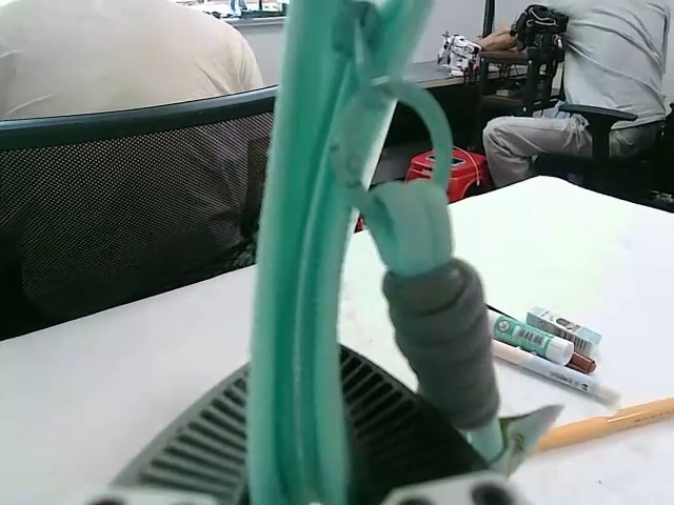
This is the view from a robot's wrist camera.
Estimate the true distance between the spot at pixel (306, 306) and the spot at pixel (210, 441).

Roughly 3.3 centimetres

Give me the depth of the spot at pixel (342, 448).

Roughly 9.0 centimetres

Tell me the distance from the viewpoint to the spot at pixel (442, 324).

Roughly 8.5 centimetres

Please tell me the depth of the spot at pixel (300, 382) as seen from the camera.

Roughly 8.8 centimetres

What's the distance between the spot at pixel (268, 266) and the spot at pixel (418, 226)?

Roughly 2.8 centimetres

Could you estimate how far the spot at pixel (210, 441) is from the camera?

Roughly 9.1 centimetres

Tell me how far into the scene the spot at pixel (306, 306) sits, measured from the camera.

Roughly 8.6 centimetres

